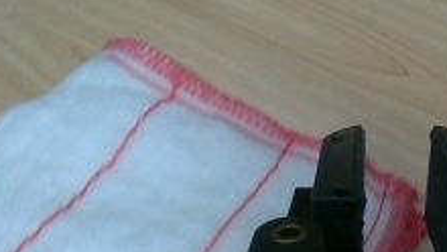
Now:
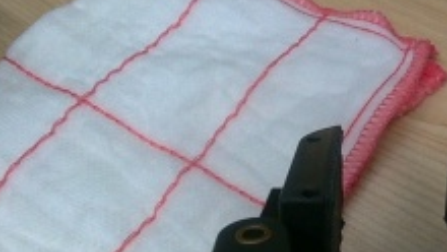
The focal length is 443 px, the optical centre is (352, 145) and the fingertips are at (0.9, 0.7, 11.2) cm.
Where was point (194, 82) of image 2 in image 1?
out of view
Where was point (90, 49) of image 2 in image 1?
[0, 204]
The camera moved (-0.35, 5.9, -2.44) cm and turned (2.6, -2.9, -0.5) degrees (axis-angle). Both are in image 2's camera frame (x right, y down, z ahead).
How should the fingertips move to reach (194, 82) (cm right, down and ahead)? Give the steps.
In image 1: out of view, so can't triangulate
Depth by eye: about 15.4 cm
Right of the camera = (x - centre x) * depth / focal length = (194 - 352) * 15.4 / 443 = -5.5 cm
Down from the camera = (y - centre y) * depth / focal length = (82 - 145) * 15.4 / 443 = -2.2 cm
From the fingertips = (right, down, depth) - fingertips = (-5.5, -2.2, 15.4) - (0.9, 0.7, 11.2) = (-6.4, -2.9, 4.2) cm
Would the fingertips close on that exact spot? no
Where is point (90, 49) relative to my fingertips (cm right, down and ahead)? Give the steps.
In image 1: (0, 204)
Lens distortion: small
Without the rotation = (0, 204) rotated by (-2.6, 2.9, 0.5) degrees = (32, 219)
Parallax in y = 219 - 49 = 170 px
Pixels from centre = 219 - 145 = 74 px
Depth = (focal length * move down - pixels from centre * move ahead) / parallax = (443 * 5.9 - 74 * (-2.44)) / 170 = (2613.7 - (-180.56)) / 170 = 2794.26 / 170 = 16.4 cm
Right of the camera = (x - centre x) * depth / focal length = (90 - 352) * 16.4 / 443 = -9.7 cm
Down from the camera = (y - centre y) * depth / focal length = (49 - 145) * 16.4 / 443 = -3.6 cm
From the fingertips = (right, down, depth) - fingertips = (-9.7, -3.6, 16.4) - (0.9, 0.7, 11.2) = (-10.6, -4.3, 5.2) cm
Would the fingertips close on that exact spot? no
